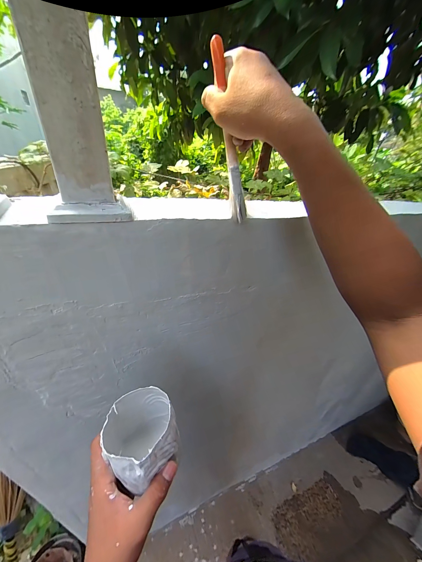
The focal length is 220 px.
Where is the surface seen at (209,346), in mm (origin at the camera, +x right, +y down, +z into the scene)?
(-4, 158, 533)

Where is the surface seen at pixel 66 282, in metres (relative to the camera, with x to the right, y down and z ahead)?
(-0.198, 0.002, 0.304)

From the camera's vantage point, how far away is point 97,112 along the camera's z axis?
0.24 m

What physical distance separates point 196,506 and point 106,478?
1318 mm

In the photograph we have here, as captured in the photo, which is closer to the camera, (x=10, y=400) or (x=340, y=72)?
(x=10, y=400)

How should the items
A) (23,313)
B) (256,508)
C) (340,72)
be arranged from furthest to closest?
1. (340,72)
2. (256,508)
3. (23,313)

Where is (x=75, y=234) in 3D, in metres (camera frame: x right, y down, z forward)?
(-0.170, -0.059, 0.277)

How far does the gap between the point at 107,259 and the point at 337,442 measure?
1.94 meters

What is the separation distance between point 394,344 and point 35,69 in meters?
0.45

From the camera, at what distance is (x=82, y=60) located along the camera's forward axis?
21.5 cm

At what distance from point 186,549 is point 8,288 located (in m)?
1.50

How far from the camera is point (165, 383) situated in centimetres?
53.8

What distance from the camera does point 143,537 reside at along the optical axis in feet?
0.77

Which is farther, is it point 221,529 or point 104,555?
point 221,529

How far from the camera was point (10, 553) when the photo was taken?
81.8cm

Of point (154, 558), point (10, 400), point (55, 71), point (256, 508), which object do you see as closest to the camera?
point (55, 71)

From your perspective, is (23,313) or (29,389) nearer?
(23,313)

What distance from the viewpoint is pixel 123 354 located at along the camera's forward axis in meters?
0.42

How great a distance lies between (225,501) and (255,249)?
1.48m

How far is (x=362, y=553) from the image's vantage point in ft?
3.69

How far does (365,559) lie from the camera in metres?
1.11

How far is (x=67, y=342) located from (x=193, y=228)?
0.27 meters

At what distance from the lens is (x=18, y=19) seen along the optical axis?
190 mm
